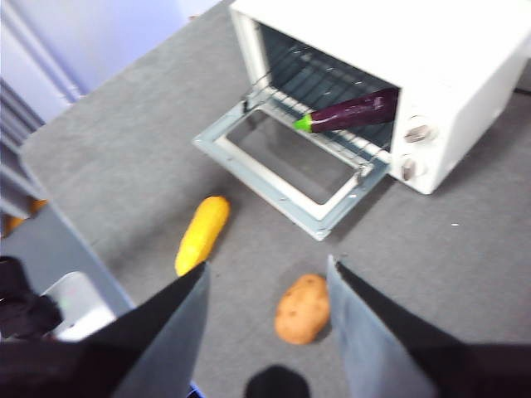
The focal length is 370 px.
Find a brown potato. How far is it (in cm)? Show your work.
Pixel: (302, 308)
Opposite edges: (302, 275), (302, 344)
Apparent span = 344 - 275 = 69 px
Real span ≈ 8.4 cm
Depth = focal length · real span / apparent span = 370 · 8.4 / 69 = 45.0 cm
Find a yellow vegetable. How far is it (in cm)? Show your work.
Pixel: (203, 233)
Opposite edges: (187, 229), (215, 243)
Apparent span = √((215 - 187)² + (243 - 229)²) = 31 px
Real span ≈ 4.7 cm
Depth = focal length · real span / apparent span = 370 · 4.7 / 31 = 56.1 cm
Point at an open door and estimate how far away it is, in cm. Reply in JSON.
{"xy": [289, 177], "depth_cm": 62.5}
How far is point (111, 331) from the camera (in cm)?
8.2
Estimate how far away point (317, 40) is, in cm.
47.9
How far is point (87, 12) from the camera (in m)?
1.287
